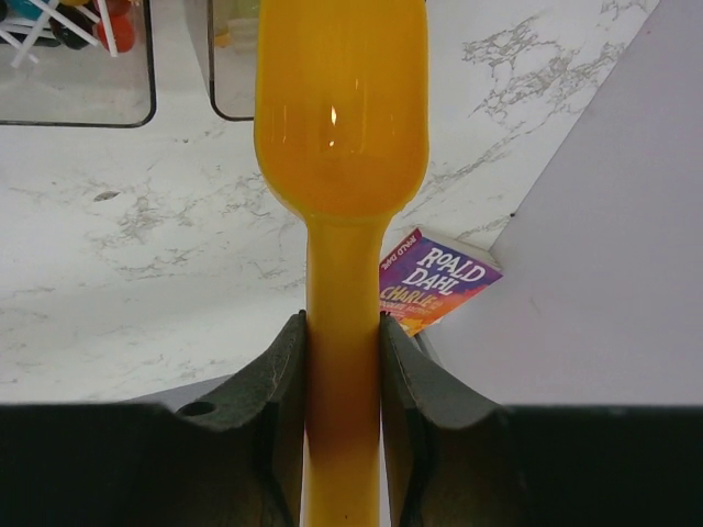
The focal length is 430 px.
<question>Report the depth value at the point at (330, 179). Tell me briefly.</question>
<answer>Depth: 12.6 cm.</answer>
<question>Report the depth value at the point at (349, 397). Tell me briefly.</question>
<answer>Depth: 12.3 cm.</answer>
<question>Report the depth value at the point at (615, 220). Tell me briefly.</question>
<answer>Depth: 32.9 cm.</answer>
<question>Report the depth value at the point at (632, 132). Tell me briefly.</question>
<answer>Depth: 30.8 cm.</answer>
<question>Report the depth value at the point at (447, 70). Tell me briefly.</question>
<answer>Depth: 25.9 cm.</answer>
